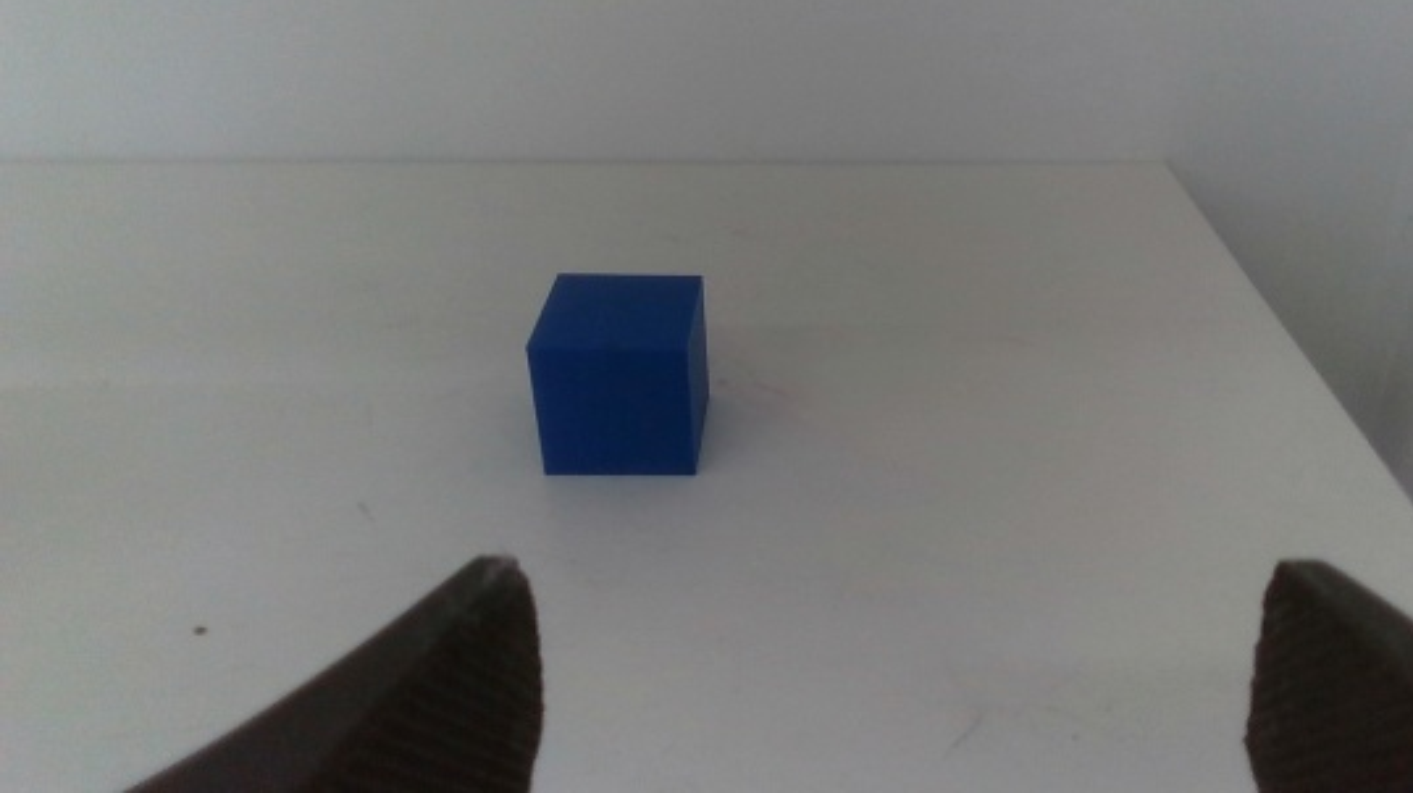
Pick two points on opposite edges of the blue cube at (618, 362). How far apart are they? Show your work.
Physical size ~ 7.0 cm
Endpoints: (618, 274), (618, 473)
Apparent size = 473 - 274 = 199 px
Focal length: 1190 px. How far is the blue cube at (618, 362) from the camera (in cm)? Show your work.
Depth = focal length * physical size / apparent size = 1190 * 7.0 / 199 = 41.9 cm
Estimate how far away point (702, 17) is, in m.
0.63
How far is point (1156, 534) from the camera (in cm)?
38.7
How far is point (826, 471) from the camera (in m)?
0.41
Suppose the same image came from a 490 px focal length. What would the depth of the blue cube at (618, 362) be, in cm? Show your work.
Depth = focal length * physical size / apparent size = 490 * 7.0 / 199 = 17.2 cm
